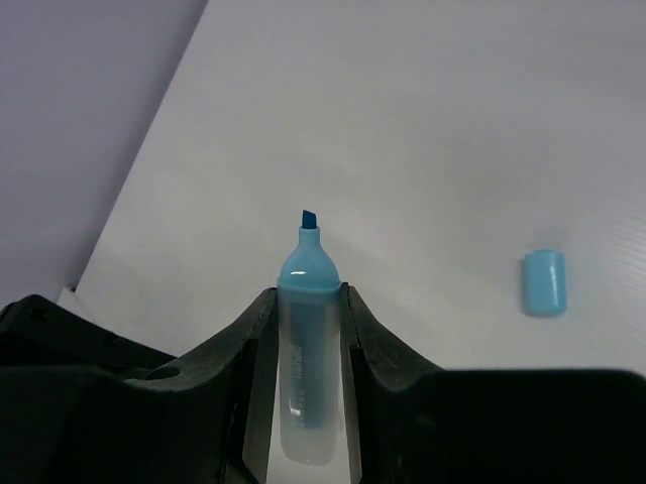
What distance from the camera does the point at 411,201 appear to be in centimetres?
33.6

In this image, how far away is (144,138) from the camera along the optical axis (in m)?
0.629

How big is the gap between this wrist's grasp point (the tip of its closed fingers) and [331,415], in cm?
4.9

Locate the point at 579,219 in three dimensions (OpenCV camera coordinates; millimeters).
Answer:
(172, -17, 266)

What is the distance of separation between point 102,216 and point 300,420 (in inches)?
23.58

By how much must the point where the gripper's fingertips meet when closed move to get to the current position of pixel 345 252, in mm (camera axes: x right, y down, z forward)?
(24, -12, 211)

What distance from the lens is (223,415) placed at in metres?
0.063

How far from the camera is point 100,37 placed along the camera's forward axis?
531 mm

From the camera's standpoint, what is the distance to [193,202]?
49.5 cm

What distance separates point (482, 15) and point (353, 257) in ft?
0.769

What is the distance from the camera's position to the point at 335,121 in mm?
398

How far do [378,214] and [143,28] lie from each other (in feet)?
1.539

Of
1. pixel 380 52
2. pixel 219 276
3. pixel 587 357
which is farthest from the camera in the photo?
pixel 219 276

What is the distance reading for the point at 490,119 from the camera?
1.029 feet

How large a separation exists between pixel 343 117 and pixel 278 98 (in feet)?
0.330

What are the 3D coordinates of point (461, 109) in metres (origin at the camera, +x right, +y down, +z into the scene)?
(0.113, -0.112, 0.328)

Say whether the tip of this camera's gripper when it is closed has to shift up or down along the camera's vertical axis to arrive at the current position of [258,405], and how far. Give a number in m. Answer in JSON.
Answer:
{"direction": "down", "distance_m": 0.019}

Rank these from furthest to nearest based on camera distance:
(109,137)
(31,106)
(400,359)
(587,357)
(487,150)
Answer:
(109,137)
(31,106)
(487,150)
(587,357)
(400,359)

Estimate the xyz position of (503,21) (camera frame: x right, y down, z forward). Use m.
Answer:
(0.147, -0.184, 0.325)

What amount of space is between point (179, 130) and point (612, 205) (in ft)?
1.643

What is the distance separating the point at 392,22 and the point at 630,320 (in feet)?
1.065

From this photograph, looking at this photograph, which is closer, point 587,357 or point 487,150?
point 587,357

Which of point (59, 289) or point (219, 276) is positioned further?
point (59, 289)

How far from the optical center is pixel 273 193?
1.392ft

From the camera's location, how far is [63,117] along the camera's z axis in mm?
536

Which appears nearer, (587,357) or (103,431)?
(103,431)

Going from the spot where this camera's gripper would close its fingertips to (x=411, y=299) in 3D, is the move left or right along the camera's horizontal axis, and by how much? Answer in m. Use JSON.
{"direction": "right", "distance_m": 0.074}
